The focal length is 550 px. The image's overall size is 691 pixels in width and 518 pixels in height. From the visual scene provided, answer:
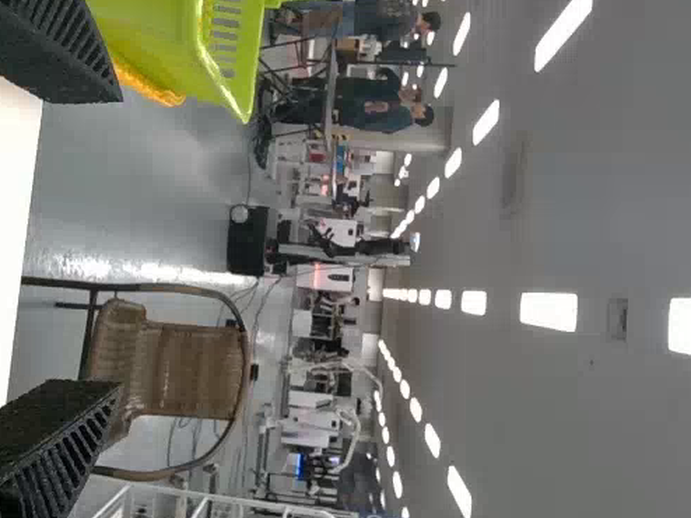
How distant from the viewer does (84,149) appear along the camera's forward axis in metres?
2.076

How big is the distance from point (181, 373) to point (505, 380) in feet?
13.852

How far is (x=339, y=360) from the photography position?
867.6cm

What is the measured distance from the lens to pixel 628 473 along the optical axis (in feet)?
10.755

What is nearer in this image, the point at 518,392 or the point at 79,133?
the point at 79,133

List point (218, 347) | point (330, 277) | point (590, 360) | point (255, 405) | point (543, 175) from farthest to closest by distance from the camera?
point (330, 277) > point (255, 405) > point (543, 175) > point (590, 360) > point (218, 347)

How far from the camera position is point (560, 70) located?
4.623m

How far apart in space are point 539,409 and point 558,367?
0.508 metres

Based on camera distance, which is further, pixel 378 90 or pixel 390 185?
pixel 390 185

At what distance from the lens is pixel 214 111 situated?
3.833 meters

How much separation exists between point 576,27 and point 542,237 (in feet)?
5.551

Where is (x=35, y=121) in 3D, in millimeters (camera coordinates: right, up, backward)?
(-361, 161, -615)

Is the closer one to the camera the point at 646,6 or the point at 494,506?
the point at 646,6

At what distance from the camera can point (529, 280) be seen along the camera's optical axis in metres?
4.992

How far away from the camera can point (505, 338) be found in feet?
18.045

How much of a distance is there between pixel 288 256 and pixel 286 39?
2.511m

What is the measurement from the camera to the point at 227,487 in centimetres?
549.8

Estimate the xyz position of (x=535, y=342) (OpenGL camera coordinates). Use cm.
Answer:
(160.4, -70.7, -479.8)

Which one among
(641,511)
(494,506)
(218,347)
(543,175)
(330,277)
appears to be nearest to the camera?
(218,347)

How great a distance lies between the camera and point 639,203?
3344mm

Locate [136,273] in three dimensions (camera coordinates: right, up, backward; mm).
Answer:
(-1040, -73, -2691)

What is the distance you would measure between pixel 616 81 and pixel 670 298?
1.586 metres

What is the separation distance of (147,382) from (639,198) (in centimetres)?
296.0
